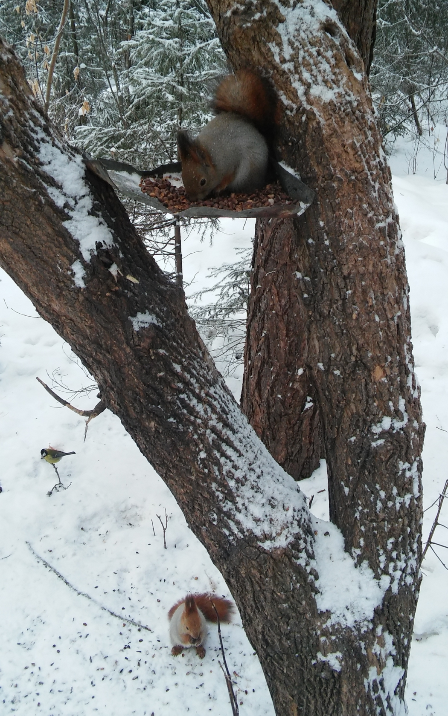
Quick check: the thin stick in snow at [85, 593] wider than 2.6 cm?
nope
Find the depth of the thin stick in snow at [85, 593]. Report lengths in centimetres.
164.3 cm
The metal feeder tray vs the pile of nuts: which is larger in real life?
the metal feeder tray
